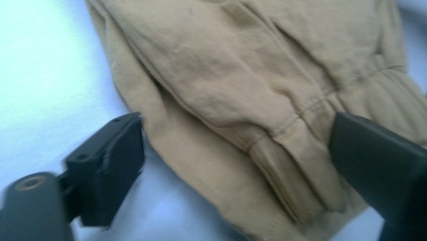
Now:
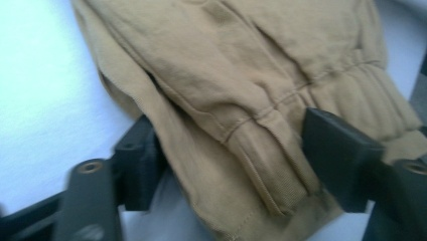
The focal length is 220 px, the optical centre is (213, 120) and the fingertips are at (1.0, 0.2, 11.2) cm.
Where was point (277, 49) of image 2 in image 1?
[303, 53]
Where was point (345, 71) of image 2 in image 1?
[370, 77]
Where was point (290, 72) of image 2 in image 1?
[317, 78]
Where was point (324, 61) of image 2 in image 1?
[353, 66]
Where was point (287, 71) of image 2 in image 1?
[314, 77]
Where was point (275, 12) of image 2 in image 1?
[300, 14]
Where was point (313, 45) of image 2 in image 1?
[341, 49]
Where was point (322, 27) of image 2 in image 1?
[349, 30]
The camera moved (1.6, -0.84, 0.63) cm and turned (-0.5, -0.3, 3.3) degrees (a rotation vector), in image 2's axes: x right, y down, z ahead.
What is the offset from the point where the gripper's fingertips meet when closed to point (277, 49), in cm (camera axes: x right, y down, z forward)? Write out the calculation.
Match in image 1: (303, 53)
Lens distortion: small
With the camera's turn undone = (303, 53) rotated by (0.5, 0.3, -3.3) degrees = (301, 46)
Shift in x = 301 - 277 = 24 px
Pixels from centre = 301 - 213 = 88 px
Depth = (focal length · move right - pixels from centre · move ahead) / shift = (220 · 1.6 - 88 · 0.63) / 24 = (352 - 55.44) / 24 = 296.56 / 24 = 12.4 cm
Right of the camera = (x - centre x) · depth / focal length = (277 - 213) · 12.4 / 220 = 3.6 cm
Down from the camera = (y - centre y) · depth / focal length = (49 - 120) · 12.4 / 220 = -4.0 cm
From the fingertips = (right, down, depth) - fingertips = (3.6, -4.0, 12.4) - (1.0, 0.2, 11.2) = (2.6, -4.2, 1.2) cm
Between the fingers? no
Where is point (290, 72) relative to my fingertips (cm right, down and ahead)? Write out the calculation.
Match in image 1: (317, 78)
Lens distortion: small
With the camera's turn undone = (317, 78) rotated by (0.5, 0.3, -3.3) degrees = (316, 70)
Shift in x = 316 - 290 = 26 px
Pixels from centre = 316 - 213 = 103 px
Depth = (focal length · move right - pixels from centre · move ahead) / shift = (220 · 1.6 - 103 · 0.63) / 26 = (352 - 64.89) / 26 = 287.11 / 26 = 11.0 cm
Right of the camera = (x - centre x) · depth / focal length = (290 - 213) · 11.0 / 220 = 3.9 cm
Down from the camera = (y - centre y) · depth / focal length = (72 - 120) · 11.0 / 220 = -2.4 cm
From the fingertips = (right, down, depth) - fingertips = (3.9, -2.4, 11.0) - (1.0, 0.2, 11.2) = (2.9, -2.6, -0.2) cm
Between the fingers? no
